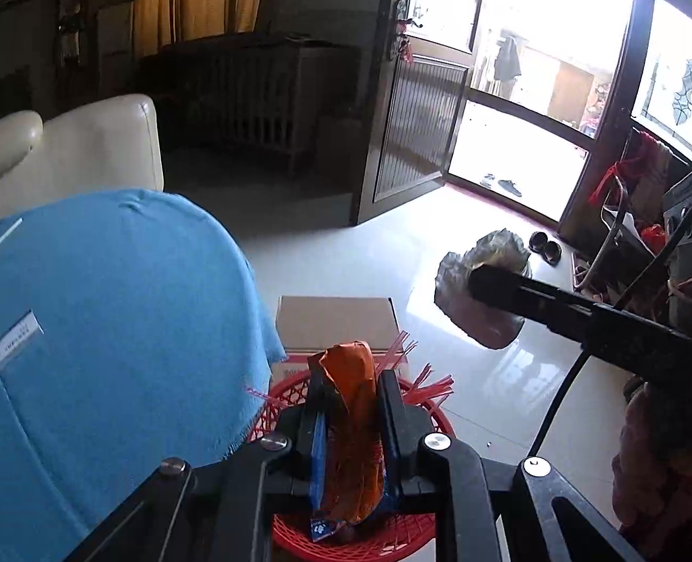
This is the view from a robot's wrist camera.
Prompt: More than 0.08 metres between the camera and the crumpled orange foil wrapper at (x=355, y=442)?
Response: Yep.

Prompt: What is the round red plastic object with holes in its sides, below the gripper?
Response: Basket

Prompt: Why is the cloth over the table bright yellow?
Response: It isn't yellow; it's blue.

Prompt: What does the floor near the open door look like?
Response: It is a pale, shiny floor lit by daylight from outside.

